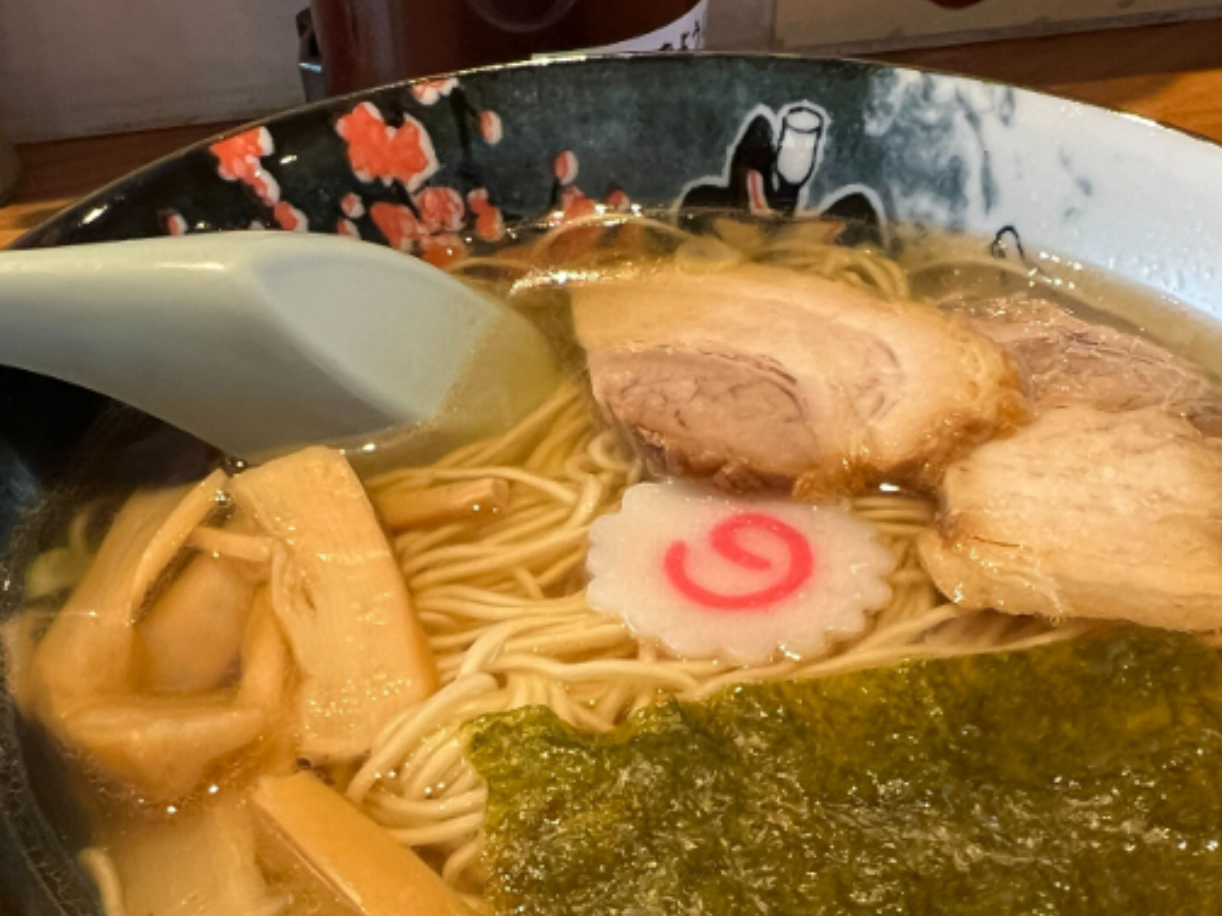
The difference in camera distance, the chashu pork slice located at (x=790, y=377) minus the nori seaweed sheet located at (x=907, y=885), is 6 cm.
The camera sees the spot at (x=637, y=176) at a depth of 29 cm.
How much farther the spot at (x=1123, y=472) is than the spot at (x=195, y=885) from the camera: 4 cm.
In this image, the depth of the spot at (x=540, y=8) is roughly 28 cm.
The real-world distance between the nori seaweed sheet located at (x=907, y=885) and the chashu pork slice located at (x=790, y=377) is approximately 9 cm.
The Euclidean distance from the spot at (x=637, y=176) to the spot at (x=540, y=8) measures 3 cm.
